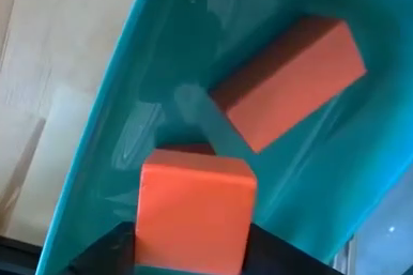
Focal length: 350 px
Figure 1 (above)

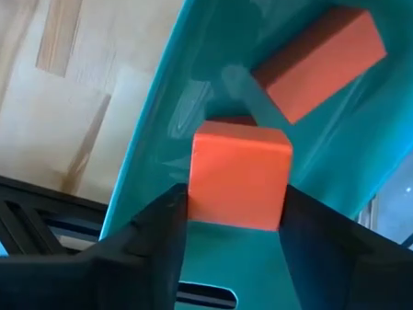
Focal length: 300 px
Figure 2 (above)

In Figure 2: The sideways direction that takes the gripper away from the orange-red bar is left.
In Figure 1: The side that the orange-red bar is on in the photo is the right.
